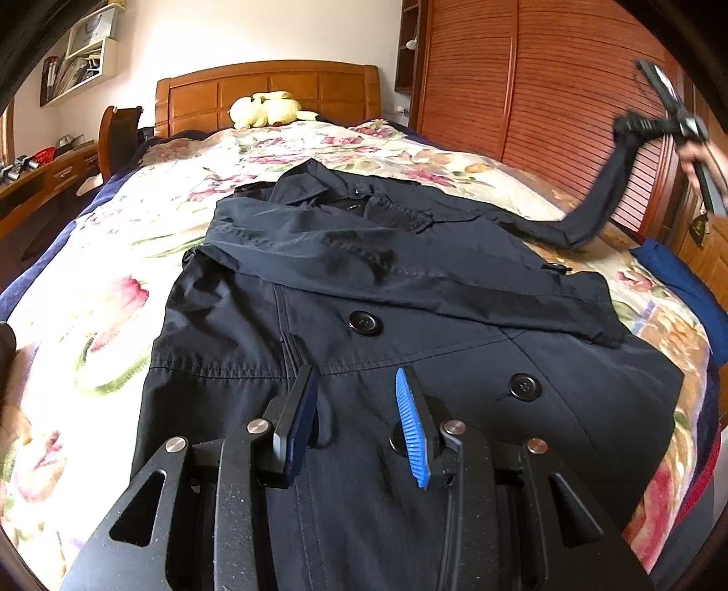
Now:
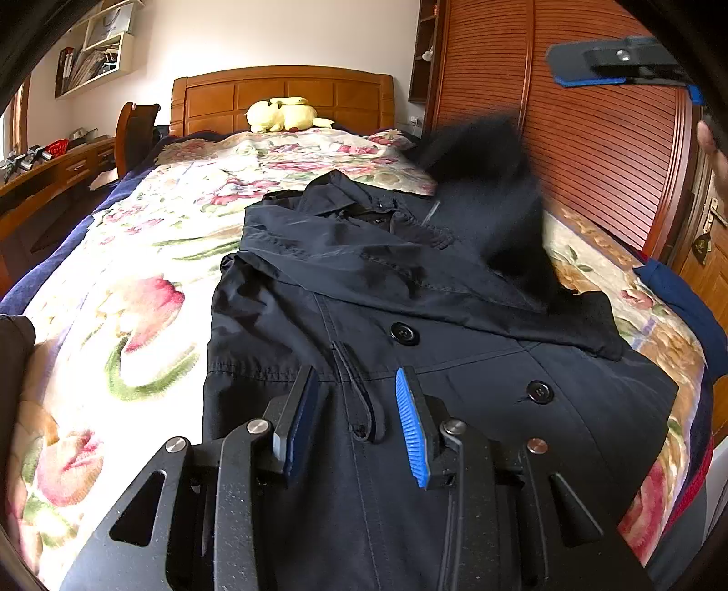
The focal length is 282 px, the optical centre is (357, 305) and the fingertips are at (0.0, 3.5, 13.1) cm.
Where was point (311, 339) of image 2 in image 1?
[259, 332]
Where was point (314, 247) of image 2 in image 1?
[277, 235]
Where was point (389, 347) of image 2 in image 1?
[346, 338]
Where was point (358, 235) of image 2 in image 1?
[327, 222]
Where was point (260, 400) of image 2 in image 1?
[199, 398]
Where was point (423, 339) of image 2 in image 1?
[386, 328]
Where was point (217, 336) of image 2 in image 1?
[165, 331]
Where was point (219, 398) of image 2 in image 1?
[154, 395]
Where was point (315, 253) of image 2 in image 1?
[277, 242]
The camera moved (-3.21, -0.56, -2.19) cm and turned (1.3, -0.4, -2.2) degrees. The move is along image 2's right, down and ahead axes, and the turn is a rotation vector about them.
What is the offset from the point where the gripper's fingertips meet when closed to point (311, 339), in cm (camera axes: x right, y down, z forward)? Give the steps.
Same point in image 1: (259, 332)
Lens distortion: small
With the camera's turn undone = (259, 332) rotated by (-1.3, 0.4, 2.2) degrees = (260, 335)
Shift in x = 260 − 311 = -51 px
Pixels from centre = 260 − 357 = -97 px
Depth = (focal length × move right − pixels from centre × move ahead) ÷ shift = (282 × (-3.21) − (-97) × (-2.19)) ÷ (-51) = (-905.22 − 212.43) ÷ (-51) = -1117.65 ÷ (-51) = 21.9 cm
Right of the camera = (x − centre x) × depth ÷ focal length = (311 − 357) × 21.9 ÷ 282 = -3.6 cm
Down from the camera = (y − centre y) × depth ÷ focal length = (339 − 305) × 21.9 ÷ 282 = 2.6 cm
From the fingertips = (right, down, depth) − fingertips = (-3.6, 2.6, 21.9) − (0.0, 3.5, 13.1) = (-3.6, -0.9, 8.8) cm
Would the fingertips close on that exact spot? no
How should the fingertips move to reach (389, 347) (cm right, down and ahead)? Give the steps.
Same point in image 1: (346, 338)
Lens distortion: small
With the camera's turn undone = (346, 338) rotated by (-1.3, 0.4, 2.2) degrees = (347, 344)
Shift in x = 347 − 389 = -42 px
Pixels from centre = 347 − 357 = -10 px
Depth = (focal length × move right − pixels from centre × move ahead) ÷ shift = (282 × (-3.21) − (-10) × (-2.19)) ÷ (-42) = (-905.22 − 21.9) ÷ (-42) = -927.12 ÷ (-42) = 22.1 cm
Right of the camera = (x − centre x) × depth ÷ focal length = (389 − 357) × 22.1 ÷ 282 = 2.5 cm
Down from the camera = (y − centre y) × depth ÷ focal length = (347 − 305) × 22.1 ÷ 282 = 3.3 cm
From the fingertips = (right, down, depth) − fingertips = (2.5, 3.3, 22.1) − (0.0, 3.5, 13.1) = (2.5, -0.2, 9.0) cm
Would the fingertips close on that exact spot? no
